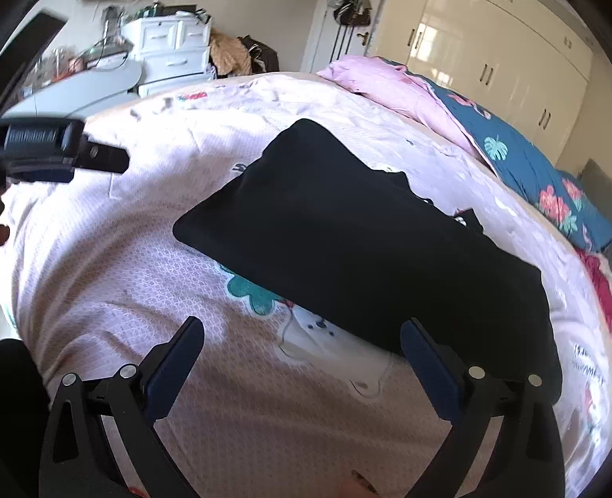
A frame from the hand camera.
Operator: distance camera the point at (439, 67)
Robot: ~1683 millimeters
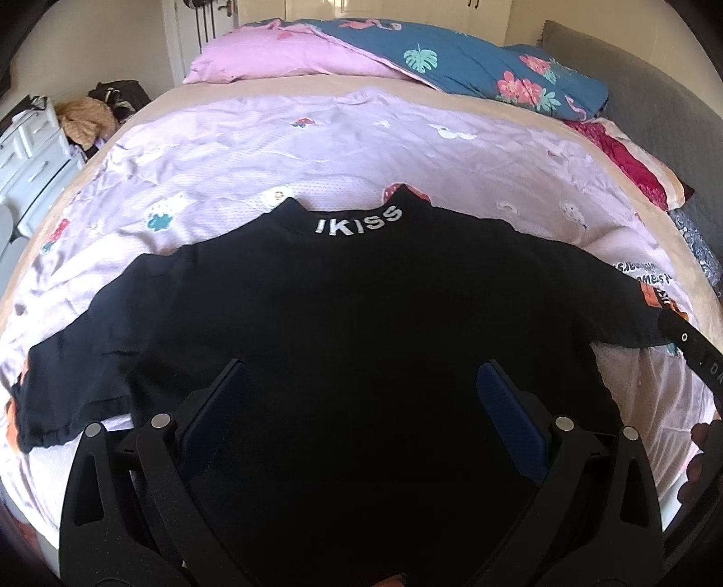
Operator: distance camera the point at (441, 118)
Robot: ~475 millimeters
